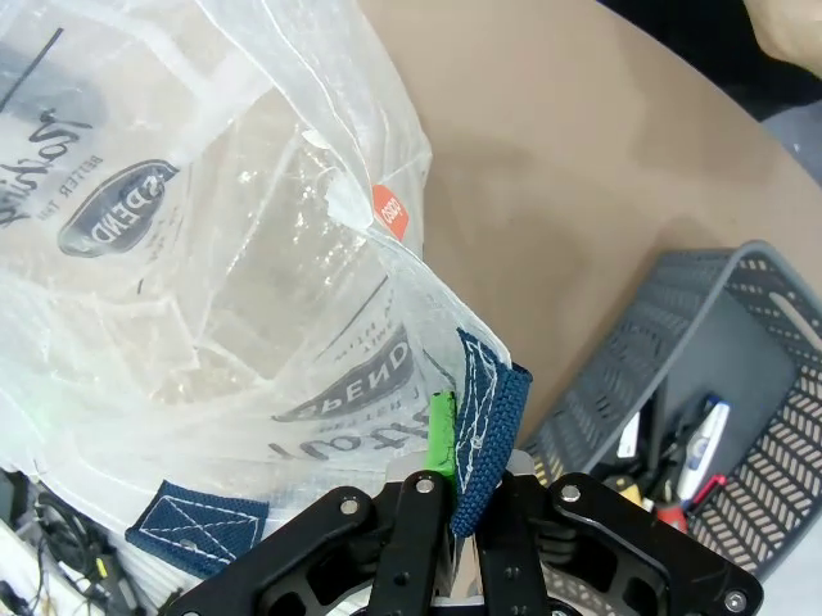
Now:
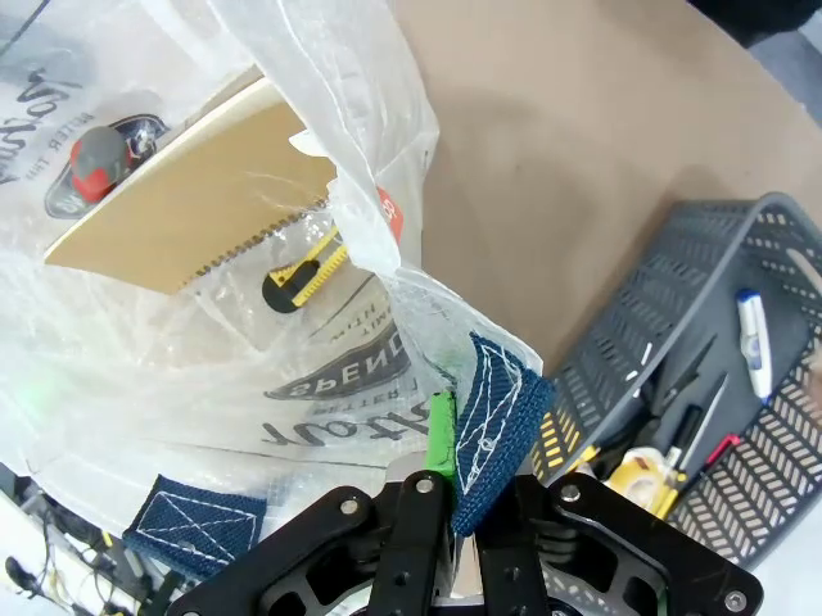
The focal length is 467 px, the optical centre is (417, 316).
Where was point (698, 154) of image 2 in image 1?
[684, 204]
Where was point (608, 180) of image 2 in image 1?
[597, 232]
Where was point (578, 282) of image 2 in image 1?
[569, 330]
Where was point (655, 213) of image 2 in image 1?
[643, 263]
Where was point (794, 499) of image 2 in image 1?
[781, 534]
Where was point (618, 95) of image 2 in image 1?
[608, 150]
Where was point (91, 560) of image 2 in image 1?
[85, 589]
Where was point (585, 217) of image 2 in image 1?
[575, 268]
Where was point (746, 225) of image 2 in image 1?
[728, 270]
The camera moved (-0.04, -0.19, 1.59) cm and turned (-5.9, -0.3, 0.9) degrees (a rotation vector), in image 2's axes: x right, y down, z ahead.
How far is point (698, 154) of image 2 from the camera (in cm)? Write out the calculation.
In image 1: (684, 204)
Lens distortion: too large to triangulate
Depth ≈ 31.5 cm
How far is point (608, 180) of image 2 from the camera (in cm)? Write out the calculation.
In image 1: (597, 232)
Lens distortion: too large to triangulate
Depth ≈ 32.7 cm
